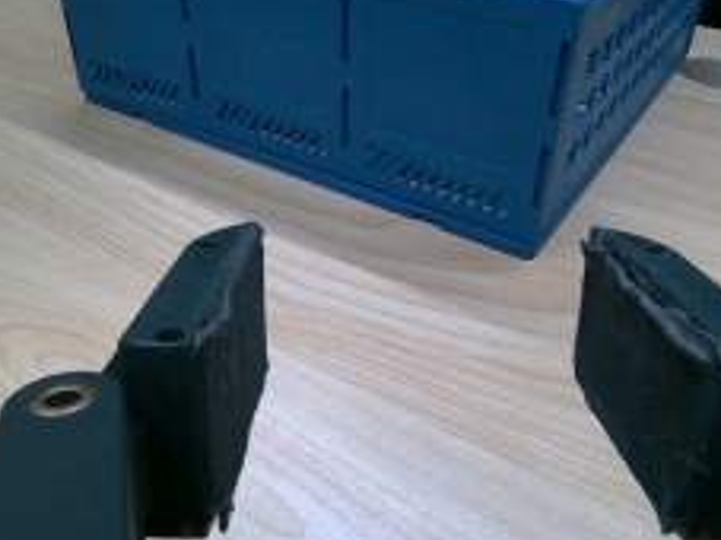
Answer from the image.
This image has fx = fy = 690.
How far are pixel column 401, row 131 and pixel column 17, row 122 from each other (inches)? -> 8.0
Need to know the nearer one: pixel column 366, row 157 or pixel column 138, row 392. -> pixel column 138, row 392
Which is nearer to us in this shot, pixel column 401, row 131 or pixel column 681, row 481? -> pixel column 681, row 481
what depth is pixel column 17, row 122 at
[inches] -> 13.5
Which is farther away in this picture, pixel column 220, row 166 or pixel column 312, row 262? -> pixel column 220, row 166
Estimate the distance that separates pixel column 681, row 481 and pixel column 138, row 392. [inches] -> 2.4
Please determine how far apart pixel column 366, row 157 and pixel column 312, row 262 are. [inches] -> 2.0
